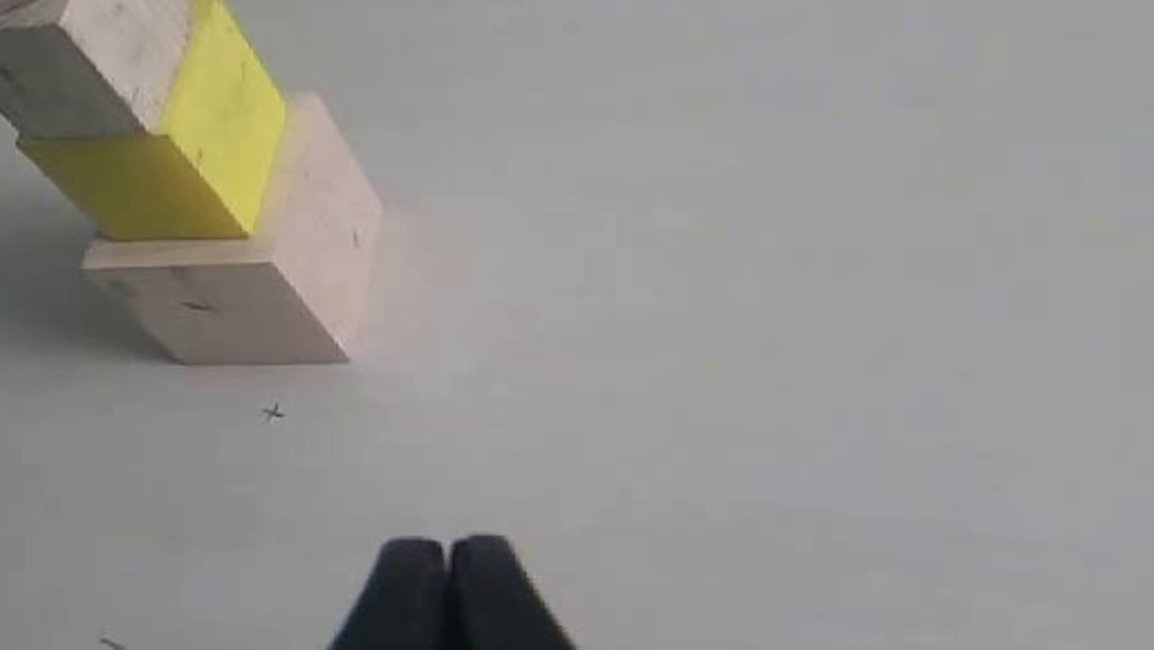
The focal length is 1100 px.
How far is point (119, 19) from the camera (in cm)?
33.4
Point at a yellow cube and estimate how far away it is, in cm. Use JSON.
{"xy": [191, 178], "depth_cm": 36.7}
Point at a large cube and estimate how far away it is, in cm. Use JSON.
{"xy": [81, 63], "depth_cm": 32.4}
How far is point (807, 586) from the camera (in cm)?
35.4
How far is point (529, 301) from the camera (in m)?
0.44
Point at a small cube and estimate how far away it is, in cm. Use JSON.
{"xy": [281, 294], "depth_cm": 40.9}
